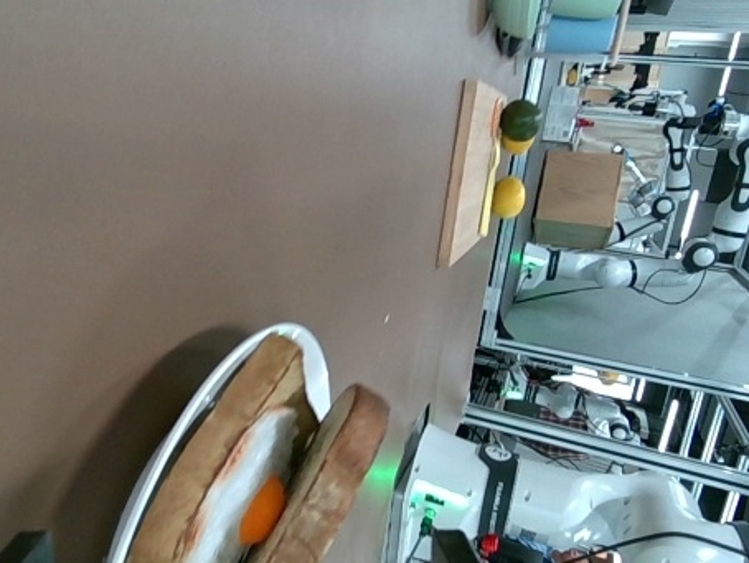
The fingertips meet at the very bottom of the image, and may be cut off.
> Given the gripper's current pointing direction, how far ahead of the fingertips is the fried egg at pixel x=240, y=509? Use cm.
10.2cm
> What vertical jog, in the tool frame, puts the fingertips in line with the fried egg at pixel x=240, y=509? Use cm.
down: 3.5cm
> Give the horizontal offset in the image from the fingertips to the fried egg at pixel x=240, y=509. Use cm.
left: 0.9cm
